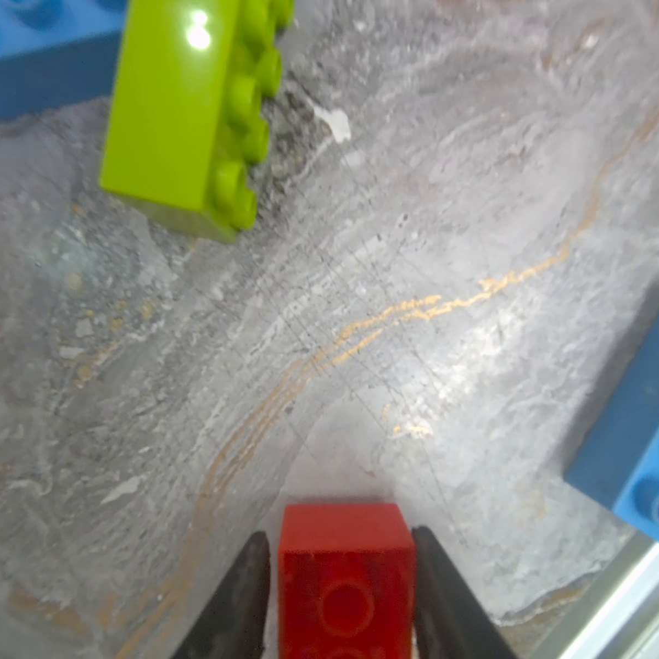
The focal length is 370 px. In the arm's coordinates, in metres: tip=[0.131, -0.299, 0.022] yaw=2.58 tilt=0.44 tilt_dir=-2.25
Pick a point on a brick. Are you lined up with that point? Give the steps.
Brick: at (345, 582)
Spot straight below the gripper: (336, 553)
Gap right in the image ≈ 0.001 m
Gap up in the image ≈ 0.003 m
Image right, in the arm's axes = (cos(yaw), sin(yaw)) = (cos(2.58), sin(2.58)) = (-0.846, 0.533)
Image up, in the arm's axes = (-sin(yaw), cos(yaw)) = (-0.533, -0.846)
Move = gap right × image right + gap up × image up = 0.001 × (-0.846, 0.533) + 0.003 × (-0.533, -0.846) = (-0.002, -0.002) m
New position = tip + move = (0.131, -0.299) + (-0.002, -0.002) = (0.129, -0.301) m
Length of the move = √((-0.002)² + (-0.002)²) = 0.003 m
Lined up (within 0.02 m)? 0.003 < 0.02, so yes
